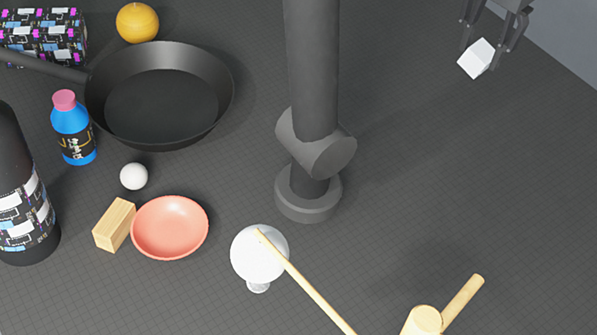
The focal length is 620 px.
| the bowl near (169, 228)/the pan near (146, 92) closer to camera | The bowl |
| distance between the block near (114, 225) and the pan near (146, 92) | 29.3cm |
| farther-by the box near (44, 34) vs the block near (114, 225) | 17.9cm |
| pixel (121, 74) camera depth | 105.8cm |
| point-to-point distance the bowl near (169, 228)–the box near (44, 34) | 40.5cm |
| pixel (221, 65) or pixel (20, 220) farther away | Pixel (221, 65) |
